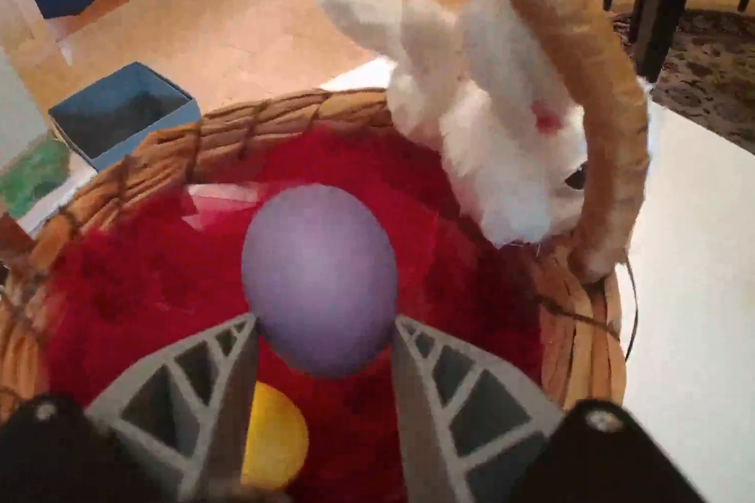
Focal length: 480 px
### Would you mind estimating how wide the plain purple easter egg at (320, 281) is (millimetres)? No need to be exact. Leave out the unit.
41

